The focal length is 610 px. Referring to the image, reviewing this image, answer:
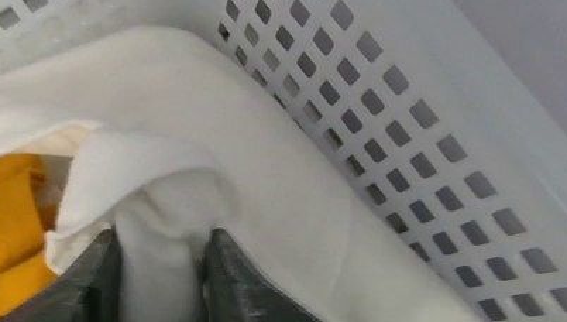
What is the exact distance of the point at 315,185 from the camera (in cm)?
19.2

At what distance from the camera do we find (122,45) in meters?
0.205

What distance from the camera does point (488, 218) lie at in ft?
0.499

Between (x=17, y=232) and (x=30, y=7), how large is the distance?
0.237 ft

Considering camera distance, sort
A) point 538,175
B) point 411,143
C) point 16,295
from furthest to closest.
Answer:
point 16,295 > point 411,143 > point 538,175

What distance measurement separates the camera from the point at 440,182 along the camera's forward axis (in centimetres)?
16.0

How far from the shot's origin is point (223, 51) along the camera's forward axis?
215 millimetres

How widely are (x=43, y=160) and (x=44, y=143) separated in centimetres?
2.0

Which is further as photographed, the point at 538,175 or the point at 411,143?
the point at 411,143

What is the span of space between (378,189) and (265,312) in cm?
10.7

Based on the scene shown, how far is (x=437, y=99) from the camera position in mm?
143

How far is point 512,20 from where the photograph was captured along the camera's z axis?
9.46 inches

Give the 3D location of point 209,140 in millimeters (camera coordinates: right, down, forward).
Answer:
(-24, -6, 190)

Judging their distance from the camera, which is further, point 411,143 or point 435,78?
point 411,143

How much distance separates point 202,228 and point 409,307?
0.071 metres

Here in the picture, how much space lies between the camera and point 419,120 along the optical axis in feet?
0.510

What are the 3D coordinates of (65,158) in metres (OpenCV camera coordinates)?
(-0.074, -0.001, 0.199)

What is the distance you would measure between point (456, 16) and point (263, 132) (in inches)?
2.90

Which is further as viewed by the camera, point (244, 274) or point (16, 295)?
point (16, 295)

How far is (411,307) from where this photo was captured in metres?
0.181

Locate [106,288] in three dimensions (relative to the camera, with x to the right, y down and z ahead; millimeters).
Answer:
(-32, 23, 107)

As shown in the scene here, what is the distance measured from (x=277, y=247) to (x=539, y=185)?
73 millimetres

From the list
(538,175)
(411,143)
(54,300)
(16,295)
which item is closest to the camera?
(54,300)
